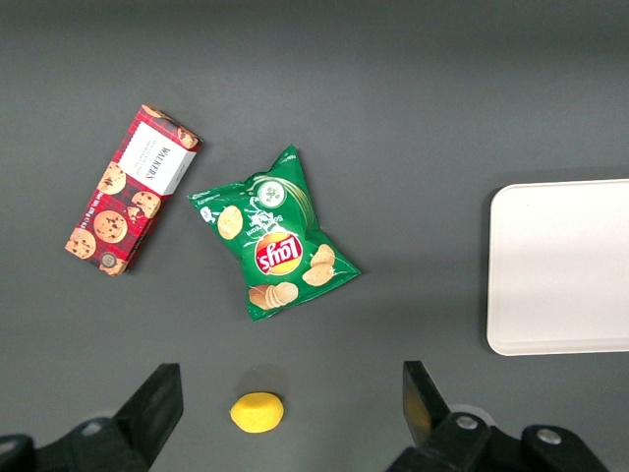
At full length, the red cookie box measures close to 22.4 centimetres.
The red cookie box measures 8.3 centimetres across.
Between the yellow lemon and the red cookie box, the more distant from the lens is the yellow lemon.
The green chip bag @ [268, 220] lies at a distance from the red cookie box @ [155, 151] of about 16.8 centimetres.
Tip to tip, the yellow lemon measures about 7.9 centimetres.
